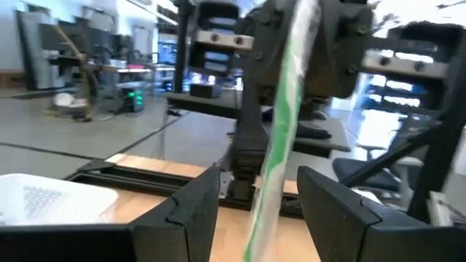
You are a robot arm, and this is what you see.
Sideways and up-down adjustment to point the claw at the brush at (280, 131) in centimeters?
right: 0.9; up: 2.2
